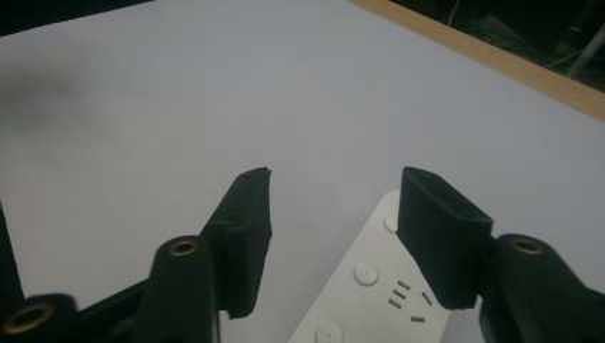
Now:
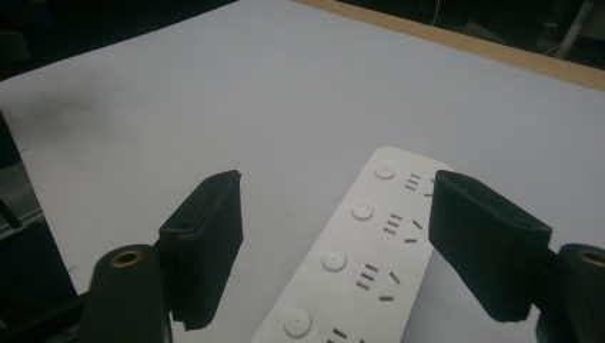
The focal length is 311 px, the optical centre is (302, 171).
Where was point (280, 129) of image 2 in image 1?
[281, 144]
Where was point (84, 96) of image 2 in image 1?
[66, 76]
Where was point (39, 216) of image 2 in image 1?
[0, 224]
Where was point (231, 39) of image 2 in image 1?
[237, 22]
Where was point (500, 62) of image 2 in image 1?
[528, 87]
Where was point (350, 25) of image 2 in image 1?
[369, 20]
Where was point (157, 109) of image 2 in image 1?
[147, 102]
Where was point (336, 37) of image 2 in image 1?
[352, 35]
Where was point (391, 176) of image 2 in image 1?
hidden
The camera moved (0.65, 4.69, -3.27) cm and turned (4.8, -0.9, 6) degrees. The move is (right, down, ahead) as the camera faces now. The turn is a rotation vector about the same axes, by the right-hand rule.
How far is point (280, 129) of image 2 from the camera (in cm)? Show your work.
Match in image 1: (281, 144)
Lens distortion: small
Corrected for the turn = (281, 144) rotated by (-4.8, 0.9, -6) degrees = (285, 172)
Parallax in y = 172 - 129 = 43 px
Pixels from centre = 172 - 171 = 1 px
Depth = (focal length * move down - pixels from centre * move ahead) / parallax = (311 * 4.69 - 1 * (-3.27)) / 43 = (1458.59 - (-3.27)) / 43 = 1461.86 / 43 = 34.0 cm
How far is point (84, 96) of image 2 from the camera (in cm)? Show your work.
Match in image 1: (66, 76)
Lens distortion: small
Corrected for the turn = (66, 76) rotated by (-4.8, 0.9, -6) degrees = (71, 129)
Parallax in y = 129 - 96 = 33 px
Pixels from centre = 129 - 171 = -42 px
Depth = (focal length * move down - pixels from centre * move ahead) / parallax = (311 * 4.69 - (-42) * (-3.27)) / 33 = (1458.59 - 137.34) / 33 = 1321.25 / 33 = 40.0 cm
